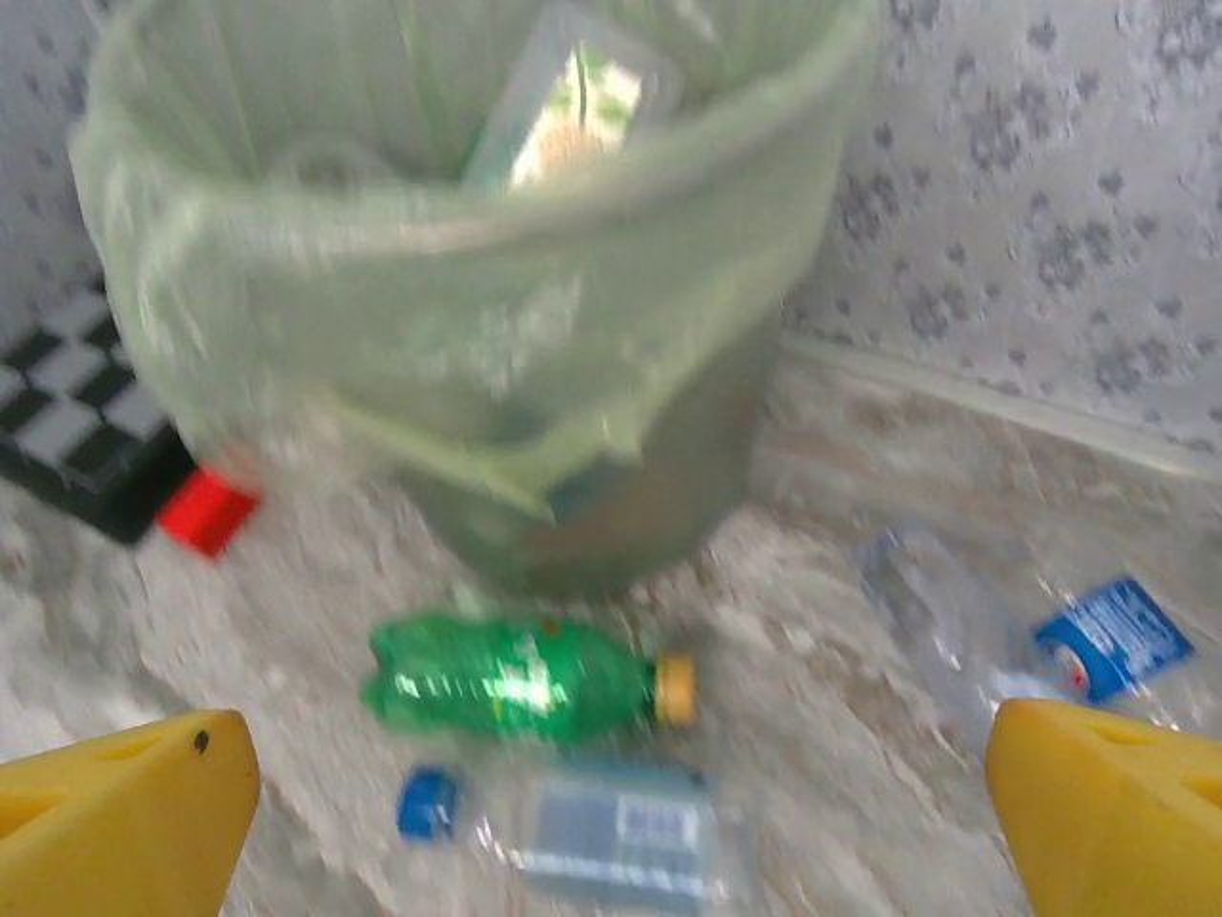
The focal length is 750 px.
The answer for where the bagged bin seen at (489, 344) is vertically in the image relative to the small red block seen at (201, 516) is up.
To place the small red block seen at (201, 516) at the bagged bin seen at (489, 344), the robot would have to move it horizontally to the right in the image.
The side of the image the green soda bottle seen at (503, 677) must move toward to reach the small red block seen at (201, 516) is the left.
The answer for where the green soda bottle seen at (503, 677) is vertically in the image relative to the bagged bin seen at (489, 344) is down.
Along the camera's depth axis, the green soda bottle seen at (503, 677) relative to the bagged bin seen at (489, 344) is farther.
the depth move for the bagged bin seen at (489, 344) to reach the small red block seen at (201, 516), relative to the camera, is farther
